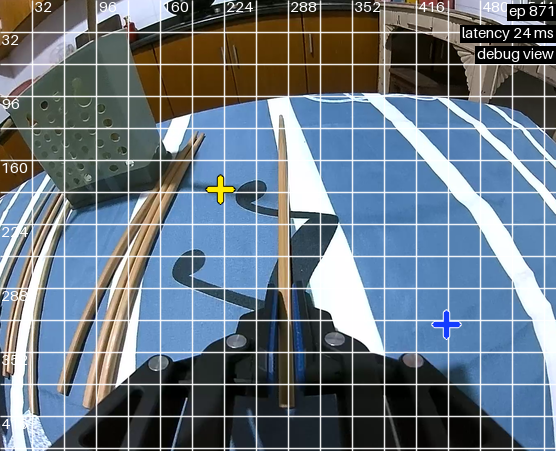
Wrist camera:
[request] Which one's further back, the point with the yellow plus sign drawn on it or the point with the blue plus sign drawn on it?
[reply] Out of the point with the yellow plus sign drawn on it and the point with the blue plus sign drawn on it, the one further from the camera is the point with the yellow plus sign drawn on it.
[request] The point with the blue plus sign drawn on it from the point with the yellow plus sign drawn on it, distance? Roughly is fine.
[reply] The Euclidean distance from the point with the blue plus sign drawn on it to the point with the yellow plus sign drawn on it measures 182 mm.
